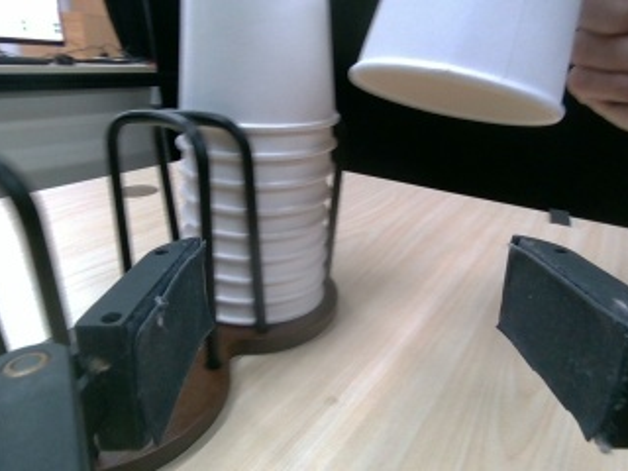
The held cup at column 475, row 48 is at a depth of 0.146 m.
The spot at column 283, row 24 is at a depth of 0.188 m.
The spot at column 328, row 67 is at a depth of 0.213 m.
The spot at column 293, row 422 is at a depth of 0.194 m.
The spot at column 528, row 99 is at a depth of 0.152 m.
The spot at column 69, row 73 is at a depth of 1.242 m.
